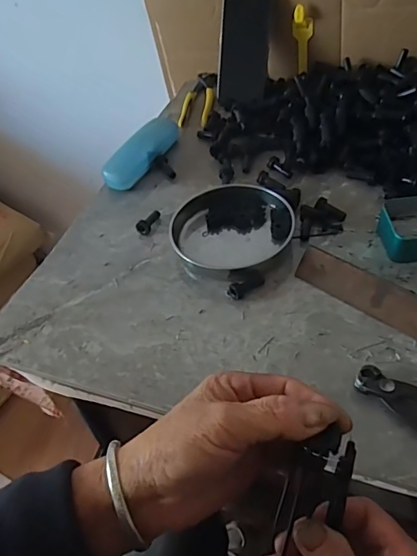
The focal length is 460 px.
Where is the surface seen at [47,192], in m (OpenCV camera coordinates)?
(-0.551, -0.293, 1.591)

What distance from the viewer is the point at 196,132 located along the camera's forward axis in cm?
73.6

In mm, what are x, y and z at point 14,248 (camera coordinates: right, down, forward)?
(-521, -80, 1248)

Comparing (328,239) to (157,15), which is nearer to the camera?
(328,239)

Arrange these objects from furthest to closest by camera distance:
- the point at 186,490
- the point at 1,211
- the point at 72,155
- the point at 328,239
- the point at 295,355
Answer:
the point at 72,155 > the point at 1,211 > the point at 328,239 > the point at 295,355 > the point at 186,490

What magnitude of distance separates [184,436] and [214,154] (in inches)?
19.17

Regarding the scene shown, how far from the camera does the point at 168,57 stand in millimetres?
851

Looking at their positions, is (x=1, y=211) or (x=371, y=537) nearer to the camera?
(x=371, y=537)

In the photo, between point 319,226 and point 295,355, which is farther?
point 319,226

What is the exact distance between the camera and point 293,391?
277 mm

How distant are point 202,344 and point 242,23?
0.557m

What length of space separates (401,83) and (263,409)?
57.1 cm

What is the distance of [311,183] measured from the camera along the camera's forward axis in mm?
621

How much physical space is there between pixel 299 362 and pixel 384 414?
8.4 centimetres

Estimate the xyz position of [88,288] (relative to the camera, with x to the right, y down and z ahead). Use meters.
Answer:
(-0.136, 0.012, 0.527)

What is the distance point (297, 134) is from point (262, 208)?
0.148 metres

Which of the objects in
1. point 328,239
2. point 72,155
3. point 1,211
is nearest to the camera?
point 328,239

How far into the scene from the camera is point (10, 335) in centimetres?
49.1

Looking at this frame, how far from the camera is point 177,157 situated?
69.1 cm

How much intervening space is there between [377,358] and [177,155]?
0.425 metres

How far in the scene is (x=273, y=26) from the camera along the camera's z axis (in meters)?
0.735

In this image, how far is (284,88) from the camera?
0.762m

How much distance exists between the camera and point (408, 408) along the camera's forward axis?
1.250 feet
